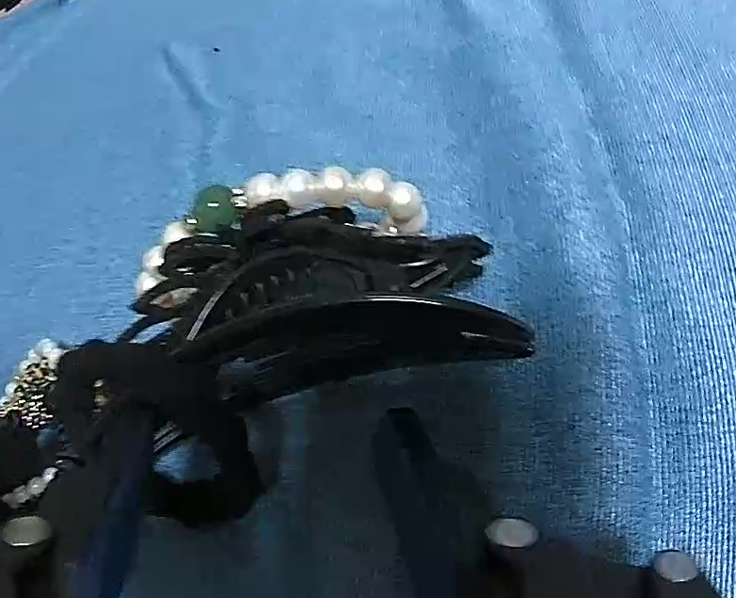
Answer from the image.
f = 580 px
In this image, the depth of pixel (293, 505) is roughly 13.2 cm.
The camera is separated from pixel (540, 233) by 14.4 cm.
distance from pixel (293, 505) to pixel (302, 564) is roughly 1.5 cm
